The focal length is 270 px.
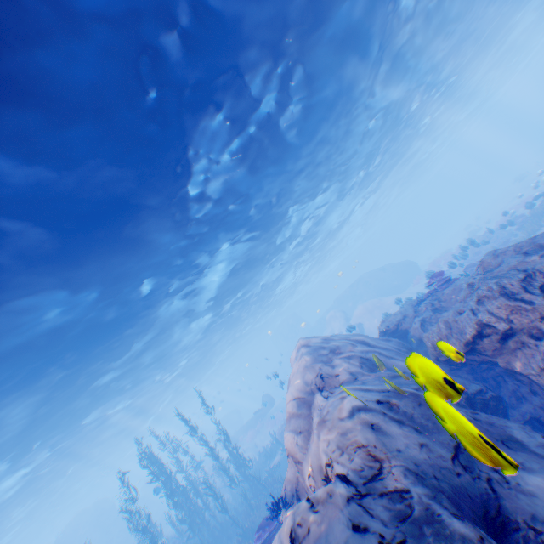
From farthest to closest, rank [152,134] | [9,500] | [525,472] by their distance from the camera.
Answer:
[9,500]
[152,134]
[525,472]

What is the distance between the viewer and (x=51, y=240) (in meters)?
8.06

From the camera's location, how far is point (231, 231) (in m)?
15.6

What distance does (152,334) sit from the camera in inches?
718

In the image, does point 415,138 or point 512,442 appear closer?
point 512,442

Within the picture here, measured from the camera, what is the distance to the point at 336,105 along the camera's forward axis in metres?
13.8

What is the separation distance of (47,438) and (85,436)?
21.7 feet

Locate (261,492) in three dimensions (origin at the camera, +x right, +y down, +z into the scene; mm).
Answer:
(-679, 14103, 17391)

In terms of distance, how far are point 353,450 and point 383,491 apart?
2.28 ft

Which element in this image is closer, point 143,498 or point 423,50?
point 423,50

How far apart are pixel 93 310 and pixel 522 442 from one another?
45.9 ft

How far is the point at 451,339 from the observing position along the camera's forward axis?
22.0 feet

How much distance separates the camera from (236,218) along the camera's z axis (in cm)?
1499

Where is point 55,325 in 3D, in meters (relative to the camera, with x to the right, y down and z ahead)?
(-8.64, 2.12, 10.86)

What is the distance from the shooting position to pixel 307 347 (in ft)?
31.6

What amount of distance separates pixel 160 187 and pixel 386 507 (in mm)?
10046

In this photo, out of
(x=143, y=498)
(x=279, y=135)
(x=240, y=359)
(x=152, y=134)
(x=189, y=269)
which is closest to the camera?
(x=152, y=134)

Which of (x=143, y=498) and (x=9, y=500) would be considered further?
(x=143, y=498)

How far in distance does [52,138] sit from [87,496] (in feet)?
233

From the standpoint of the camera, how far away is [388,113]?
19562 millimetres

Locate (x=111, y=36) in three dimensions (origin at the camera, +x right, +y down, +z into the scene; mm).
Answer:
(-3355, -4921, 5695)

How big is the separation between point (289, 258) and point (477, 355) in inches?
906

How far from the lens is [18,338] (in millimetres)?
9961
